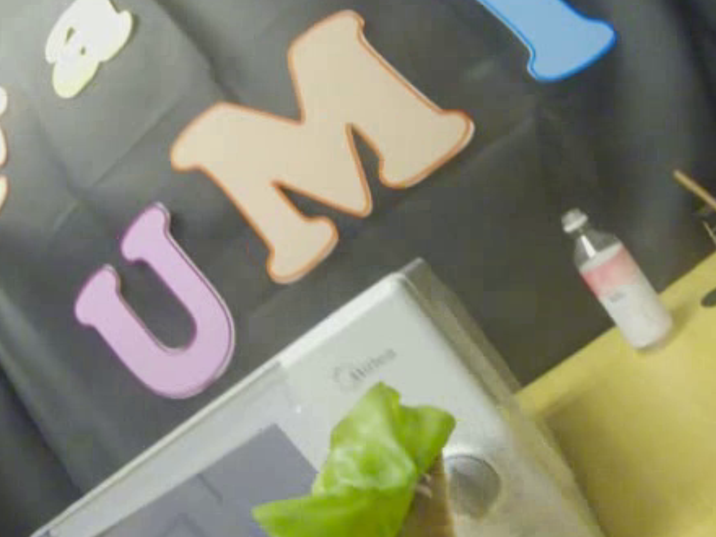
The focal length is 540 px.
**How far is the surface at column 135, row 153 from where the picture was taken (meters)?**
0.790

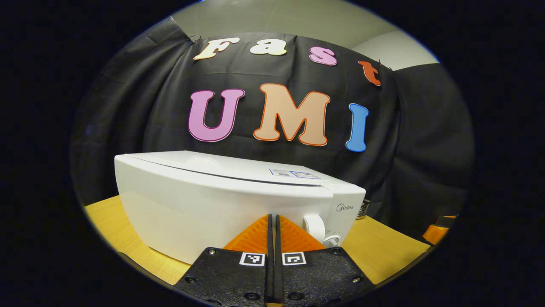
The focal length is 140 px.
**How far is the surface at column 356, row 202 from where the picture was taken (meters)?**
0.157

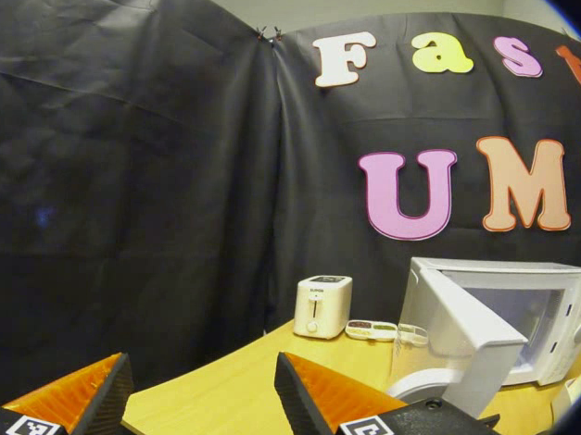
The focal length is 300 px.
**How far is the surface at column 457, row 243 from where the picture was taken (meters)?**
0.765

